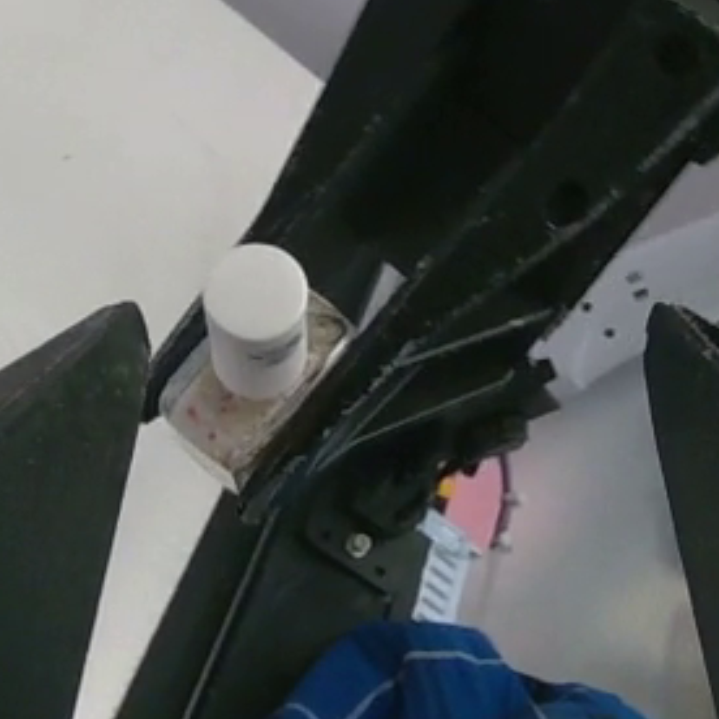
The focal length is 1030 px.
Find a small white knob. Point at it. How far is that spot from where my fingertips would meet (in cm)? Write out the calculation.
Where the fingertips would meet: pixel (392, 326), depth ~ 14.9 cm
Small white knob: pixel (256, 290), depth ~ 15.4 cm
Ahead = object depth - fingertip depth = 15.4 - 14.9 = 0.5 cm
Right of the fingertips ~ -2.1 cm
Down from the fingertips ~ -0.5 cm
Straight-line distance = sqrt(ahead**2 + right**2 + down**2) = sqrt(0.5**2 + (-2.1)**2 + (-0.5)**2) = 2.2 cm
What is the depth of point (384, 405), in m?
0.198
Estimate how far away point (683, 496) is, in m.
0.128
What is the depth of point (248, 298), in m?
0.154
